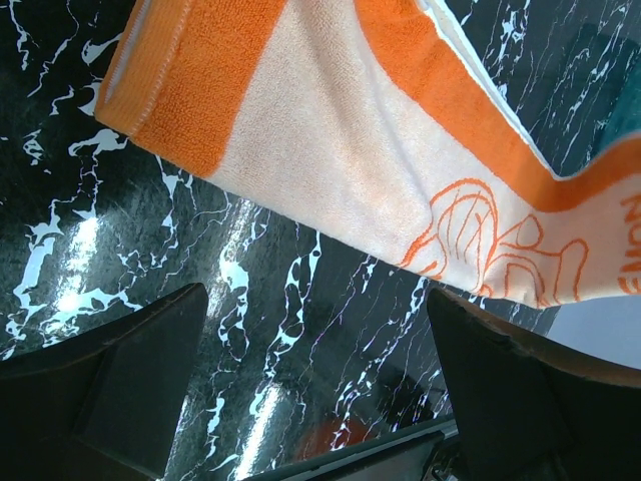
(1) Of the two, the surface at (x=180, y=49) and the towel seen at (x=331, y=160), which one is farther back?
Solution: Looks like the towel seen at (x=331, y=160).
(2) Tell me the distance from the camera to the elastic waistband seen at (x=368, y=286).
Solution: I can't tell, because I don't see any elastic waistband.
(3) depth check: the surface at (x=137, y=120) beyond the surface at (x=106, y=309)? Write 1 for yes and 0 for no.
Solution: 0
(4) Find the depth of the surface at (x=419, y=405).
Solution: I'd estimate 49.9cm.
